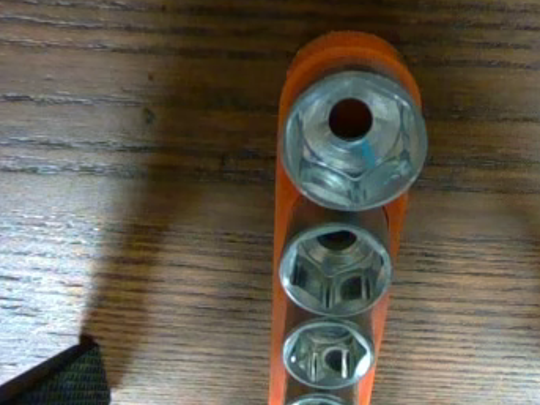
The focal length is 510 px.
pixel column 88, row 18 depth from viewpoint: 7.4 centimeters
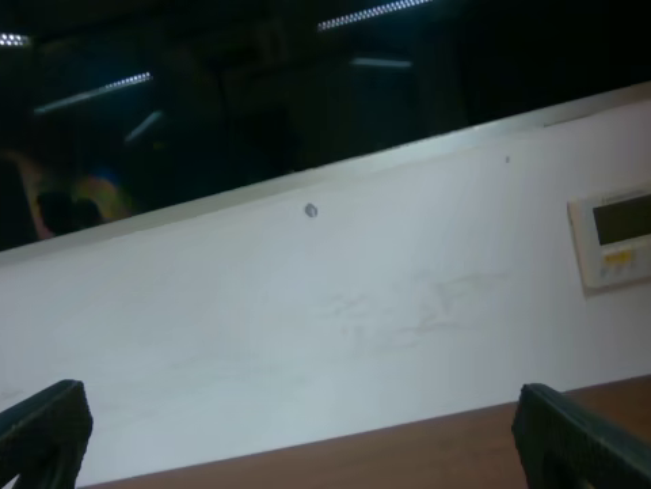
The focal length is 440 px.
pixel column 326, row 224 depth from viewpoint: 62.8 centimeters
